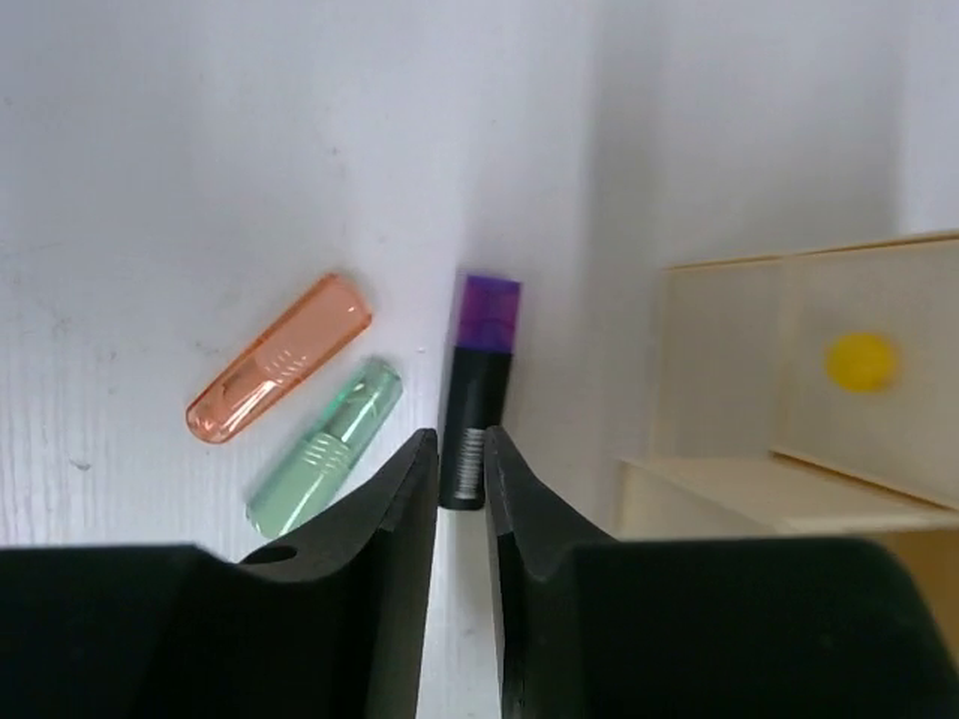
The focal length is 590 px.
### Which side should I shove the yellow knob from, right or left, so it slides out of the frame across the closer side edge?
Left.

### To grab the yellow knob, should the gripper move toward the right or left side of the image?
Right.

